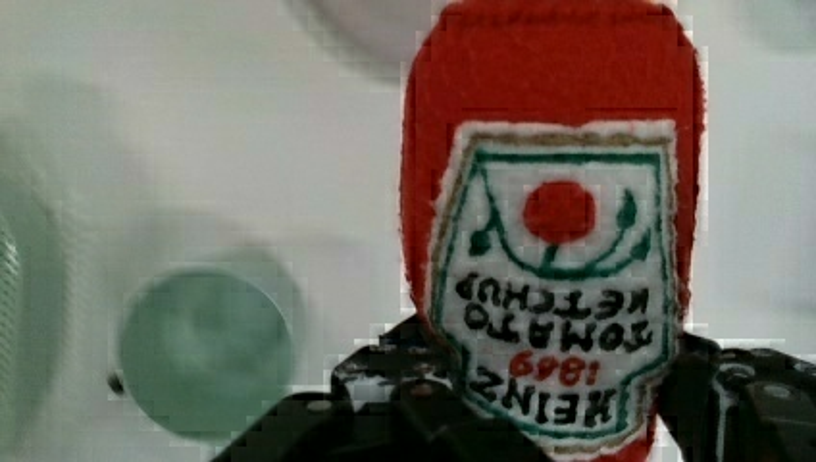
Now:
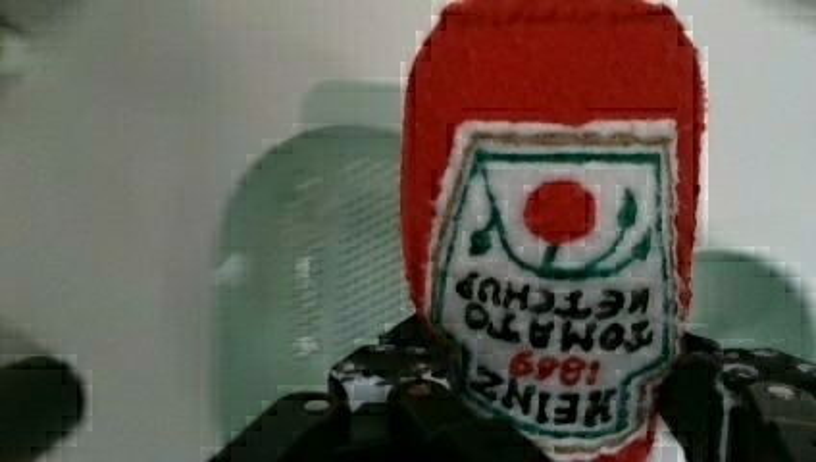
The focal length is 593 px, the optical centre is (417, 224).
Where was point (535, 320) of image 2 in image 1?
moved
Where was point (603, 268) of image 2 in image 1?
moved
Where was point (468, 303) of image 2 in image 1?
moved
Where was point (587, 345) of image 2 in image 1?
moved
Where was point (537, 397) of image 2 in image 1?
moved
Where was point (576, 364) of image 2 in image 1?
moved
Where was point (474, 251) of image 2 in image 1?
moved
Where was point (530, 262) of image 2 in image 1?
moved
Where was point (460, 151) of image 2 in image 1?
moved
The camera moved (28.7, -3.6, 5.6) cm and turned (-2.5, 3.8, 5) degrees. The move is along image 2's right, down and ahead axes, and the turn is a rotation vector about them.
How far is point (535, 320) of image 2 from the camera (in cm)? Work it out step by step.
Same point in image 1: it moved, so can't triangulate
Depth by eye ~ 17.6 cm
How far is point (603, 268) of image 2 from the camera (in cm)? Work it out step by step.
Same point in image 1: it moved, so can't triangulate
Depth by eye ~ 17.2 cm
